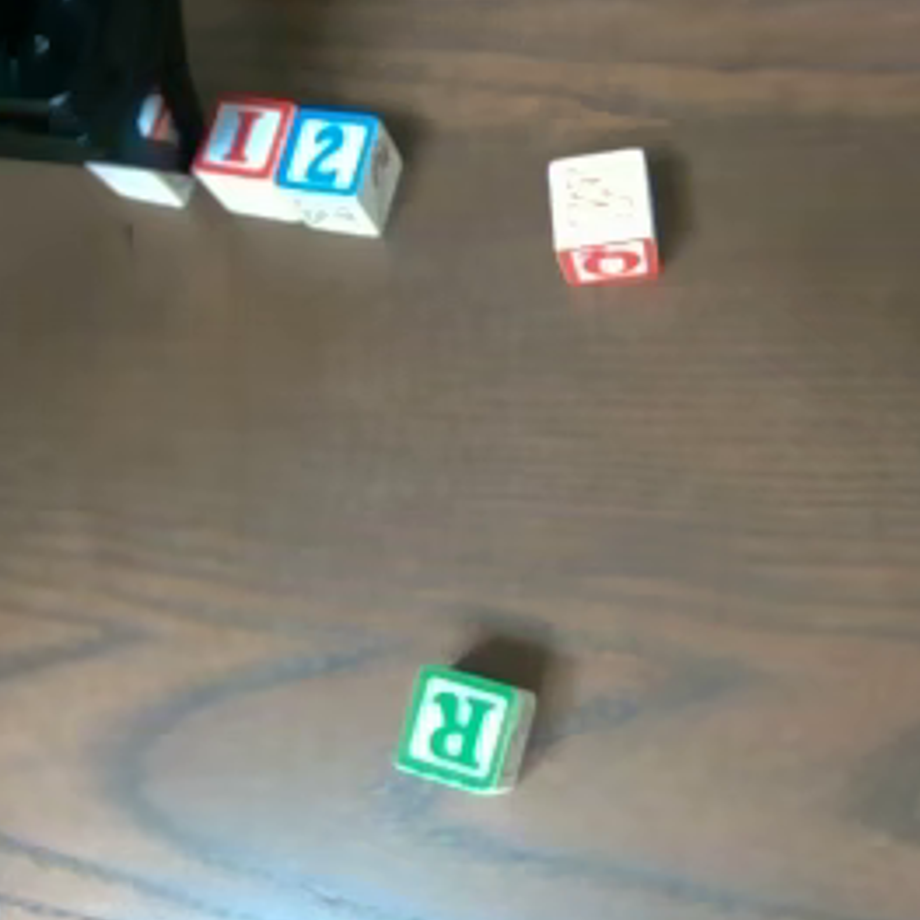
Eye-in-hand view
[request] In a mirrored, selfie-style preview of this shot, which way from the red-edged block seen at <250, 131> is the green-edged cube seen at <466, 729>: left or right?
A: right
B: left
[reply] B
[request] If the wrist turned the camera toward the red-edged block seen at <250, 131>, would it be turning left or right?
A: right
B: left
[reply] B
